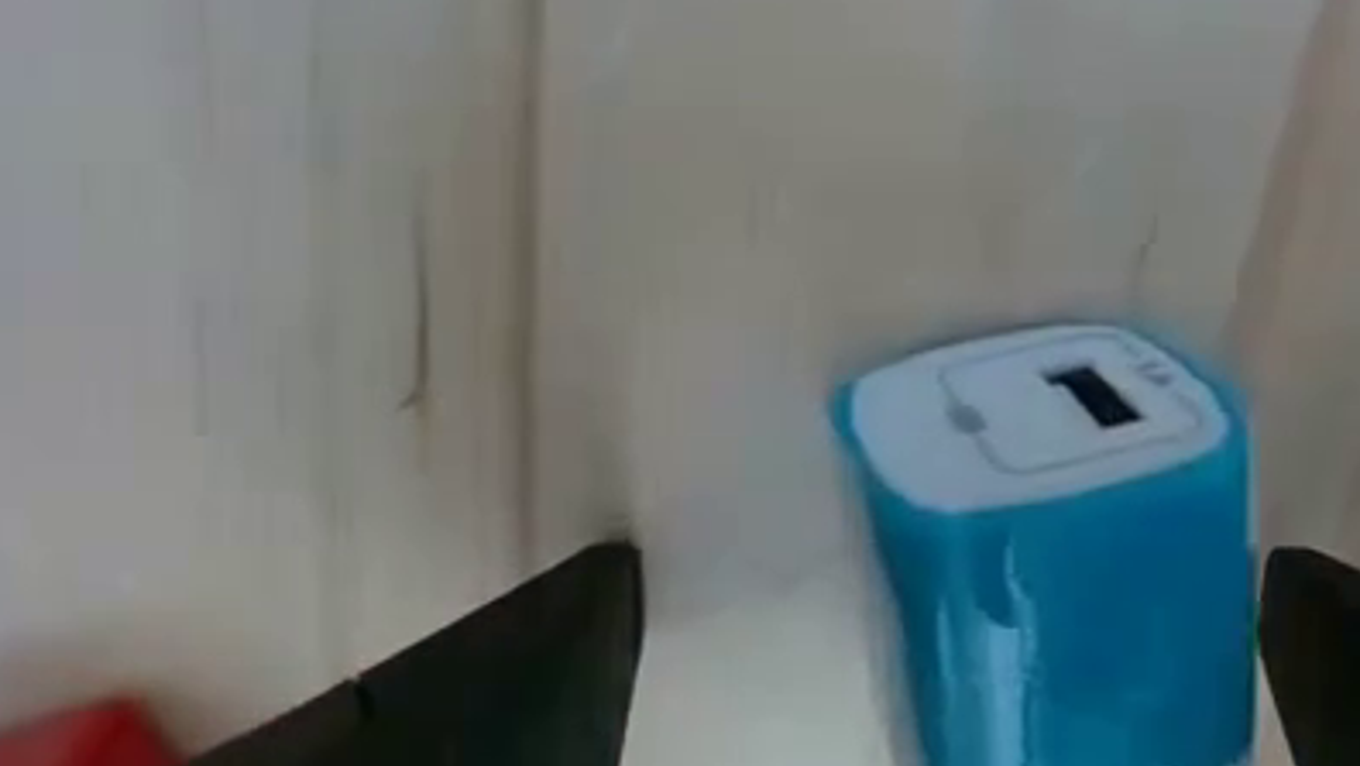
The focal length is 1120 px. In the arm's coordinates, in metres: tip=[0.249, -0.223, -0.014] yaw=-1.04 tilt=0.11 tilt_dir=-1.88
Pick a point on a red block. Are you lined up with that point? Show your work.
Red block: pixel (73, 757)
Where the gripper would land: (956, 591)
Gap right in the image ≈ -0.082 m
Gap up in the image ≈ -0.010 m
Image right, in the arm's axes = (cos(yaw), sin(yaw)) = (cos(-1.04), sin(-1.04)) = (0.506, -0.862)
Image up, in the arm's axes = (-sin(yaw), cos(yaw)) = (0.862, 0.506)
Move = gap right · image right + gap up · image up = -0.082 · (0.506, -0.862) + (-0.010) · (0.862, 0.506) = (-0.050, 0.066) m
Target = tip + move = (0.249, -0.223) + (-0.050, 0.066) = (0.199, -0.157) m
Length of the move = √((-0.050)² + 0.066²) = 0.083 m
Lined up (within 0.02 m)? 0.083 ≥ 0.02, so no
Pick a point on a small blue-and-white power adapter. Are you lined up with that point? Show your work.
Small blue-and-white power adapter: pixel (1049, 458)
Where the gripper would land: (956, 591)
Gap right in the image ≈ 0.004 m
Gap up in the image ≈ 0.024 m
Image right, in the arm's axes = (cos(yaw), sin(yaw)) = (cos(-1.04), sin(-1.04)) = (0.506, -0.862)
Image up, in the arm's axes = (-sin(yaw), cos(yaw)) = (0.862, 0.506)
Move = gap right · image right + gap up · image up = 0.004 · (0.506, -0.862) + 0.024 · (0.862, 0.506) = (0.023, 0.009) m
Target = tip + move = (0.249, -0.223) + (0.023, 0.009) = (0.272, -0.214) m
Length of the move = √(0.023² + 0.009²) = 0.025 m
Lined up (within 0.02 m)? 0.025 ≥ 0.02, so no
